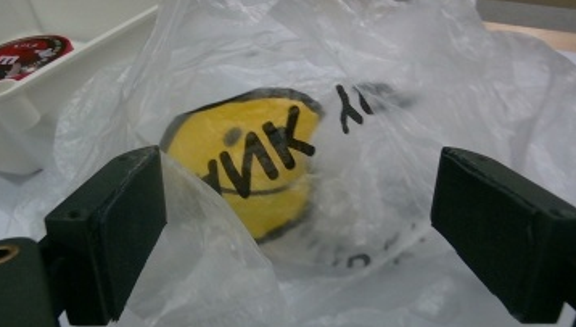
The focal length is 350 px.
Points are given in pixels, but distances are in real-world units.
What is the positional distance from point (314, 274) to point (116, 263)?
5.08 inches

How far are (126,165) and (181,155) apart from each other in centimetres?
10.2

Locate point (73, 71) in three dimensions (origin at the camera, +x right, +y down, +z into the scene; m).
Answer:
(-0.135, -0.058, 0.213)

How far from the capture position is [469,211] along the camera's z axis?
0.288 feet

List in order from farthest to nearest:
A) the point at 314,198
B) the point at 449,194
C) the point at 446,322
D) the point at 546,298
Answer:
the point at 314,198 → the point at 446,322 → the point at 449,194 → the point at 546,298

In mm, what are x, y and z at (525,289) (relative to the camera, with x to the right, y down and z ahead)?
(48, 25, 72)

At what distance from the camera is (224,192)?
0.598ft

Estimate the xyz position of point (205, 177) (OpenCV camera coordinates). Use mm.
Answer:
(-43, 7, 182)

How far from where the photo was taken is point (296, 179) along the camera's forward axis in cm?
18.5

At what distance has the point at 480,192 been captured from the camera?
83 mm

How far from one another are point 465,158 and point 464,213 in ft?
0.046

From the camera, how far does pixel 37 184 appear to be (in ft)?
0.779

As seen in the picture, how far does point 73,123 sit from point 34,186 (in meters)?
0.058

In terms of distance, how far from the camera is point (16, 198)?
0.234 metres

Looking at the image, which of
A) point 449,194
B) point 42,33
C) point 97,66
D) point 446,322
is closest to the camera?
point 449,194

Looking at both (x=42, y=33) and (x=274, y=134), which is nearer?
(x=274, y=134)

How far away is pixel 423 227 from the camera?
0.606 feet

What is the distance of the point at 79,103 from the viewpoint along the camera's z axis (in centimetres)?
22.2

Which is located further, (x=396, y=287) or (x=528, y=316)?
(x=396, y=287)

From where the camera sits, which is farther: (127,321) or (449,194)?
(127,321)

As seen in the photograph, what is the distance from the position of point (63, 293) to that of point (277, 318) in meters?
0.121

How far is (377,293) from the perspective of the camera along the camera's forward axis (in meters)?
0.172

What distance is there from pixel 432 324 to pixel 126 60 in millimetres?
250
